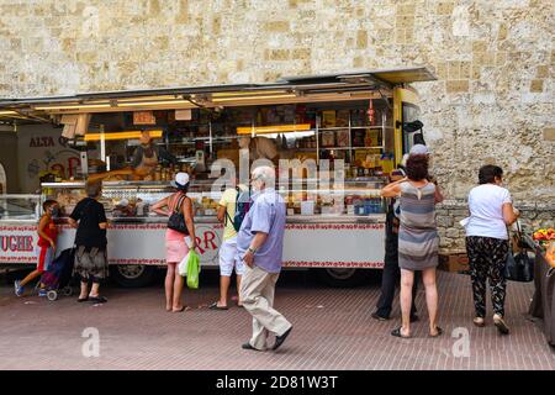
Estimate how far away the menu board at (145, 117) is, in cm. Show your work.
Edge pixels: (132, 118), (155, 118)
Actual span ≈ 34.9 cm
Apparent span = 155 − 132 = 23 px
Focal length ≈ 750 px
Depth = focal length × actual span ÷ apparent span = 750 × 34.9 ÷ 23 = 1138.0 cm
